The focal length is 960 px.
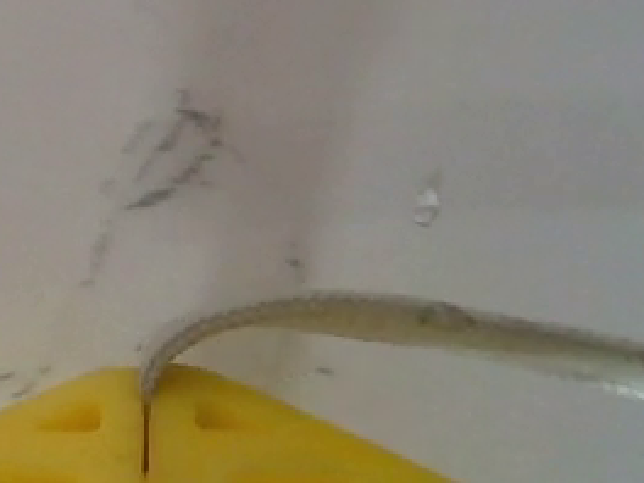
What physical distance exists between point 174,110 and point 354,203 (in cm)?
2.1

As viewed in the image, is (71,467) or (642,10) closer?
(71,467)

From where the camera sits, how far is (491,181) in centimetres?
10.6

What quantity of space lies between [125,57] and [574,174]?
0.05 m

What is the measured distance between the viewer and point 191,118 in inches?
3.83

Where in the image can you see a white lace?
(530,350)

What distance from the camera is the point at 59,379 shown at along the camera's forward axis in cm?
9.7

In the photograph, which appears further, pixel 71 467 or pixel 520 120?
pixel 520 120

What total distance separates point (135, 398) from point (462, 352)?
0.126ft

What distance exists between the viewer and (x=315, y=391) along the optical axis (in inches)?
4.10

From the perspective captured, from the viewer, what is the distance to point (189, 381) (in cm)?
8.8

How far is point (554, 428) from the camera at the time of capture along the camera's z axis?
111 millimetres

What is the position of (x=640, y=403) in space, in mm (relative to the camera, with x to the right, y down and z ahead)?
(33, 17, 113)

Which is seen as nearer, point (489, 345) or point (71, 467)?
point (71, 467)

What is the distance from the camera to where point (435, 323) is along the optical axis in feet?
0.35

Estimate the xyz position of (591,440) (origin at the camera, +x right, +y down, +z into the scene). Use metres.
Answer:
(0.028, 0.021, 0.112)

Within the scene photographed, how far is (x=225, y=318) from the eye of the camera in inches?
3.95

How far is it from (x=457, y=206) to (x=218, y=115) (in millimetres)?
27
